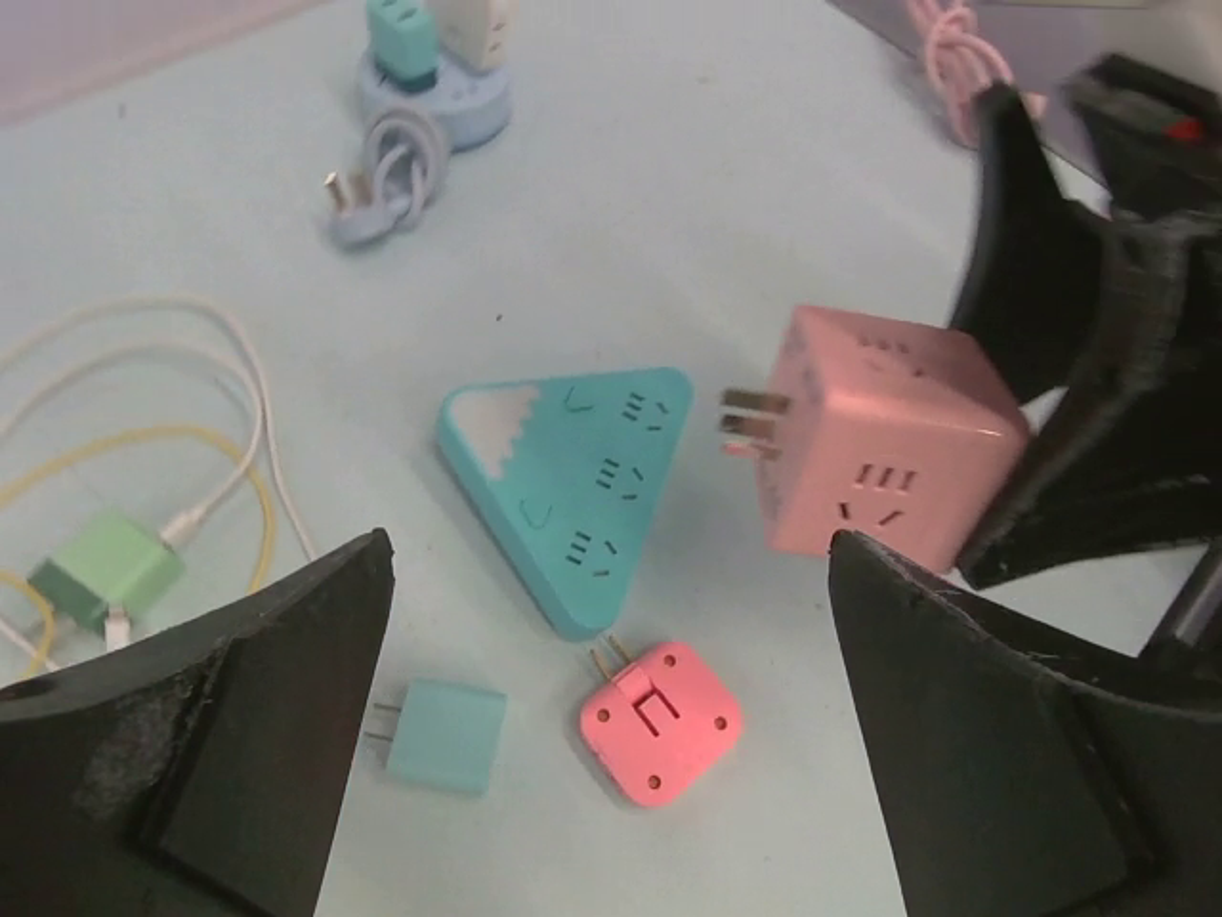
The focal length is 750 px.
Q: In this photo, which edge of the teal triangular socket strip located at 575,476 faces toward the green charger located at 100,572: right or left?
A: left
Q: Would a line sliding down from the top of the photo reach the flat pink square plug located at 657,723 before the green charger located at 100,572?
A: no
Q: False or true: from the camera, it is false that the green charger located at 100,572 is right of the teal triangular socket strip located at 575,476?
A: true
